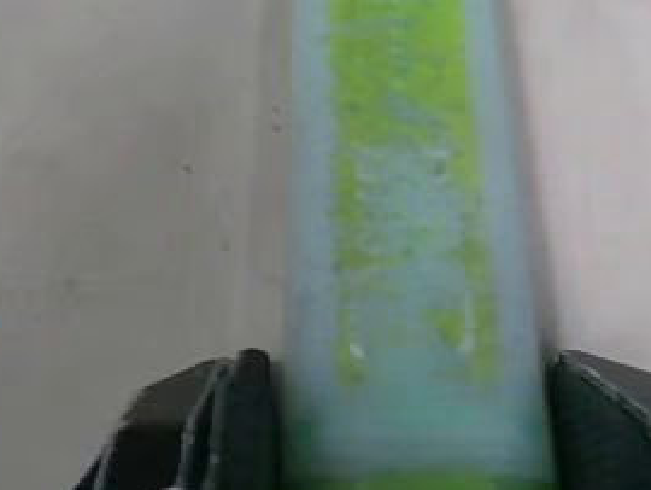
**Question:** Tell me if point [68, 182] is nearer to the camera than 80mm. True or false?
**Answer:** False.

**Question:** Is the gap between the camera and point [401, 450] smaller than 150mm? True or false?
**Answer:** True.

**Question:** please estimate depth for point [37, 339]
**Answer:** 109mm.

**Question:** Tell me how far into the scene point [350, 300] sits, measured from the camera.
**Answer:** 92mm.

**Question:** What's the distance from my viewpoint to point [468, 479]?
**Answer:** 83mm.

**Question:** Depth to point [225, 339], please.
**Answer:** 109mm.

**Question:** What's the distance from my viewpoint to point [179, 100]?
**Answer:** 128mm.

